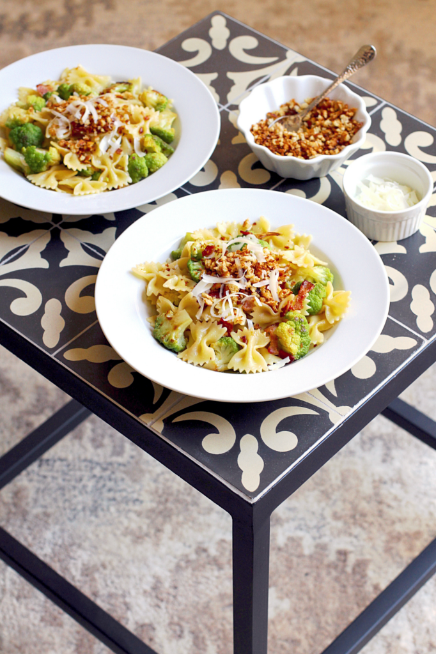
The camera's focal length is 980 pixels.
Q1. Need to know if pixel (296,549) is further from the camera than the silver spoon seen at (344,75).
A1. Yes.

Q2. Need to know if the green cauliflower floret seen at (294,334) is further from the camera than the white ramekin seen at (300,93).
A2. No.

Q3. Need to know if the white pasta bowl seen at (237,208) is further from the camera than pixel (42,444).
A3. No.

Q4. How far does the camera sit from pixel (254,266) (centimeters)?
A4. 75.9

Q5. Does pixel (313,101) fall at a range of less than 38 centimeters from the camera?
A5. No.

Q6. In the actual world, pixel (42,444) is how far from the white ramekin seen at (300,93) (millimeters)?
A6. 509

